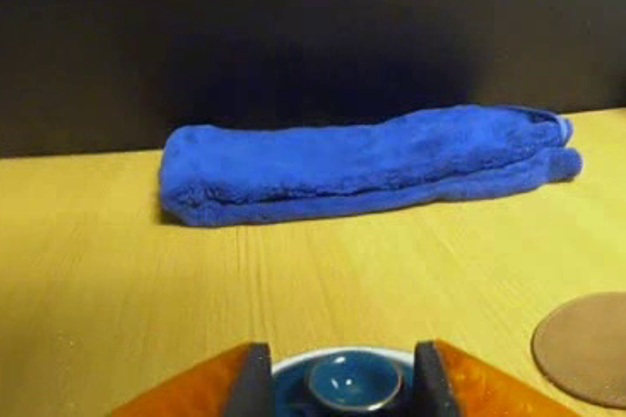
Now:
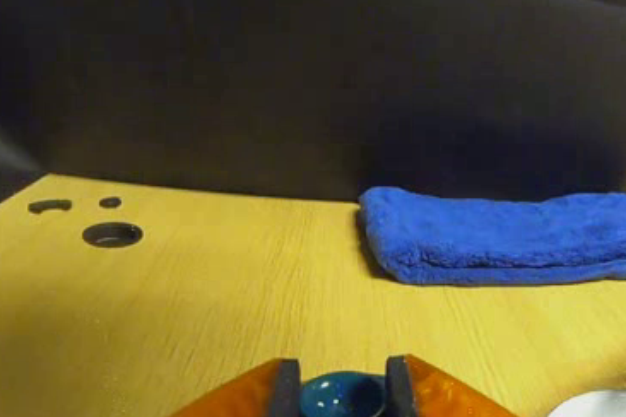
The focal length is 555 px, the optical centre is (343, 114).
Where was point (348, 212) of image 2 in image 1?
[155, 159]
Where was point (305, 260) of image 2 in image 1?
[96, 213]
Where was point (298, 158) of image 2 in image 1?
[94, 109]
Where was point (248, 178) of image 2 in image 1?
[53, 139]
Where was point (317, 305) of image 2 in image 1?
[94, 260]
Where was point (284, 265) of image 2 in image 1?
[72, 221]
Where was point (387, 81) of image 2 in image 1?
[163, 12]
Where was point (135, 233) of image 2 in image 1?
out of view
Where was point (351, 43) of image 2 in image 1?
out of view
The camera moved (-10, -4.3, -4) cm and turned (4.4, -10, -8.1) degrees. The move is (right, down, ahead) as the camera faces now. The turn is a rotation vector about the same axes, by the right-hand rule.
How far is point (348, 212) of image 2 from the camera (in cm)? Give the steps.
Same point in image 1: (155, 159)
Lens distortion: too large to triangulate
Depth ~ 57.3 cm
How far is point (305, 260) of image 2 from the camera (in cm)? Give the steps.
Same point in image 1: (96, 213)
Lens distortion: too large to triangulate
Depth ~ 45.9 cm
